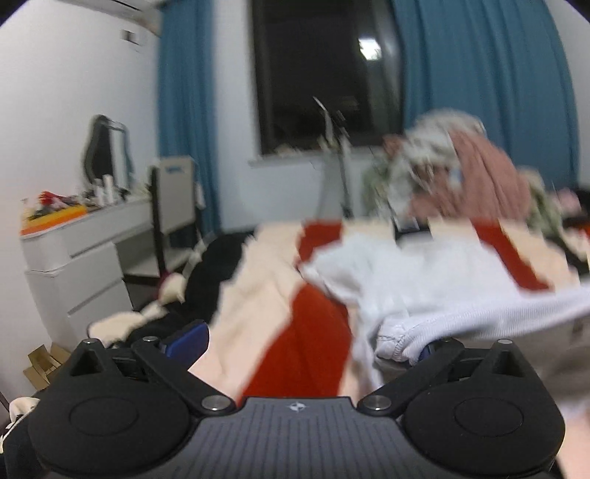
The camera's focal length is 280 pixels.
Give me the depth of the stand at (339, 162). [cm]
136
Give the depth of the chair at (173, 206) relative to the camera. [cm]
126
In this picture, how far from the camera is the white dresser at (85, 258)? [cm]
88
Let me know how far beyond point (207, 315) point (438, 98) sits along the viewing direction. [cm]
99
distance from camera to point (78, 147)? [cm]
106
In this picture, how far from the camera is point (251, 309)? [cm]
33
Report the point-to-point distance between point (438, 98) and point (220, 171). [cm]
158
